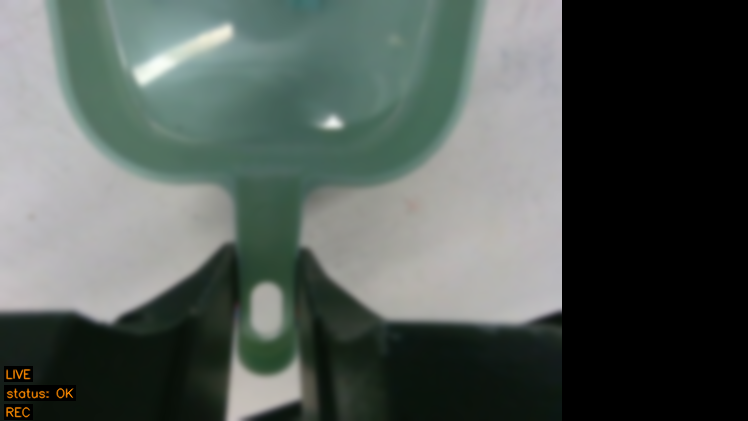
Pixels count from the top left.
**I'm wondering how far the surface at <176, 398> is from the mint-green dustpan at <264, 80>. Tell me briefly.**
Roughly 12.1 centimetres.

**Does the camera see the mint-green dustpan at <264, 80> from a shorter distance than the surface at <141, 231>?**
Yep.

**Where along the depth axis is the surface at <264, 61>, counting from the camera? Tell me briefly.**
Roughly 14.0 centimetres from the viewpoint.

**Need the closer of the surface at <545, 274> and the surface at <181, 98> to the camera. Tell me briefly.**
Going with the surface at <181, 98>.

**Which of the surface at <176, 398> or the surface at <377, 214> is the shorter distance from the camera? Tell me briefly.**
Going with the surface at <176, 398>.

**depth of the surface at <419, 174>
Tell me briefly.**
17.0 centimetres from the camera.

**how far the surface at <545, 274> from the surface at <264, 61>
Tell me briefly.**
Around 20.5 centimetres, point to point.

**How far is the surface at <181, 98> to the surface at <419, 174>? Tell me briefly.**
approx 11.7 centimetres

